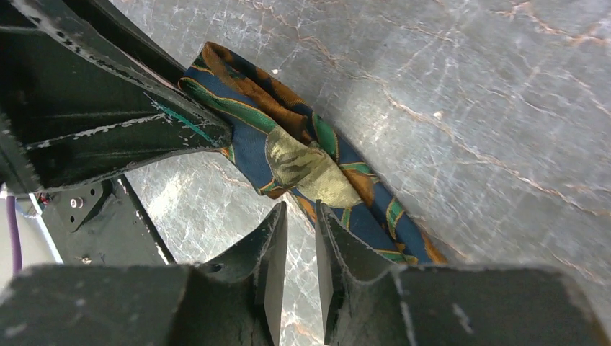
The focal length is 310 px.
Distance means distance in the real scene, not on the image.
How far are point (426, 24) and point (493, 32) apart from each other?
33mm

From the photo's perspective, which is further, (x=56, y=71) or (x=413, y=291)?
(x=56, y=71)

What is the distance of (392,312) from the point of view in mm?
36

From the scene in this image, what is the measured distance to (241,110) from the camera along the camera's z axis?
0.14 metres

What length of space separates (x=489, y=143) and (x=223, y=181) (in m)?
0.17

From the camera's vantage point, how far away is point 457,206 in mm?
163

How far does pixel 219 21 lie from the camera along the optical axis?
8.91 inches

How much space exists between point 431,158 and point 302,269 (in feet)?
0.34

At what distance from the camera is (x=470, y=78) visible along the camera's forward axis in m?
0.16

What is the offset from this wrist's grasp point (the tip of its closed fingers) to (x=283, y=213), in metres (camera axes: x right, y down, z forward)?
(-0.007, -0.001, -0.022)

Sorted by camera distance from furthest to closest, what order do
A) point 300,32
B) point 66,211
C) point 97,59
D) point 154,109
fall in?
point 66,211
point 300,32
point 154,109
point 97,59

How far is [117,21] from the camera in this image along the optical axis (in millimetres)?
125

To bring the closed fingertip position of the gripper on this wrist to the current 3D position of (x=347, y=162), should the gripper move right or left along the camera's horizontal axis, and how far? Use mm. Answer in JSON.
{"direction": "right", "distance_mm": 27}

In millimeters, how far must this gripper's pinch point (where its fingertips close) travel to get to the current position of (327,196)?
27

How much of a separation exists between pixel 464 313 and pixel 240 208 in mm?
199

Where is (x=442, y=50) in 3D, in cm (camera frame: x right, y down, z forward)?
(7.4, -6.6, 16.5)

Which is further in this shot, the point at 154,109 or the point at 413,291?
the point at 154,109

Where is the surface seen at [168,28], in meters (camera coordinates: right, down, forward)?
(-0.108, -0.116, 0.247)

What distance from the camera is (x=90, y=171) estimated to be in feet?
0.42

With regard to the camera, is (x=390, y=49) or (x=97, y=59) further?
(x=390, y=49)

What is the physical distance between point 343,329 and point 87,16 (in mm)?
142

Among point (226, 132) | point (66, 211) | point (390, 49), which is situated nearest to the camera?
point (226, 132)

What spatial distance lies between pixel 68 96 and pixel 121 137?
0.03m

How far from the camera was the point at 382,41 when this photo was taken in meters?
0.18

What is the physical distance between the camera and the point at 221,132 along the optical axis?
151mm

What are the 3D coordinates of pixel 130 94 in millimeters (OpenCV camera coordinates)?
(-67, -31, 120)

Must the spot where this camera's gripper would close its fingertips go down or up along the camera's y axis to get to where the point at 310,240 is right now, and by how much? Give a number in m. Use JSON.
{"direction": "down", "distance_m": 0.026}
